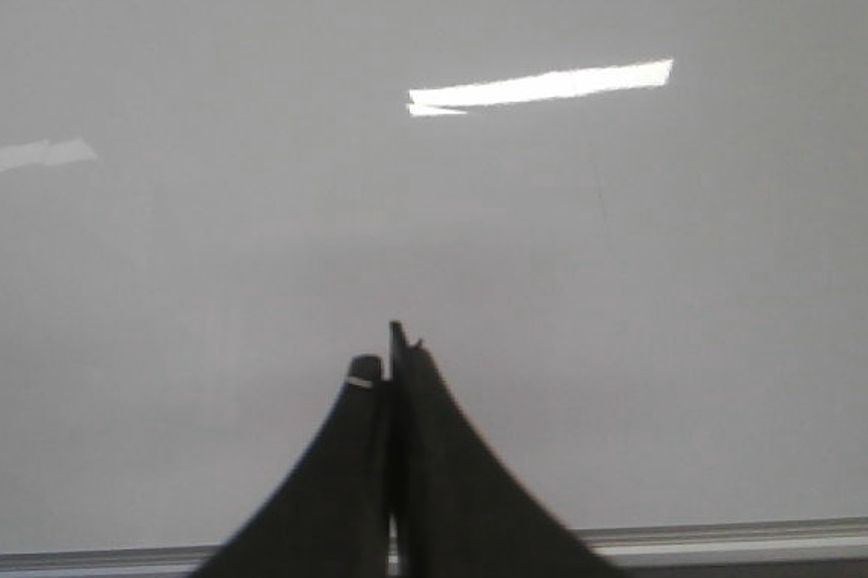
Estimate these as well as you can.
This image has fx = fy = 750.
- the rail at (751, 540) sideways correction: right 15.9 centimeters
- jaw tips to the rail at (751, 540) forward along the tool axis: 16.3 centimeters
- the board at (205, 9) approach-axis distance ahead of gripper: 27.2 centimeters
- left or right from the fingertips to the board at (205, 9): left
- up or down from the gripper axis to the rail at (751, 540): down
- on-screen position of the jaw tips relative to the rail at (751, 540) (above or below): above
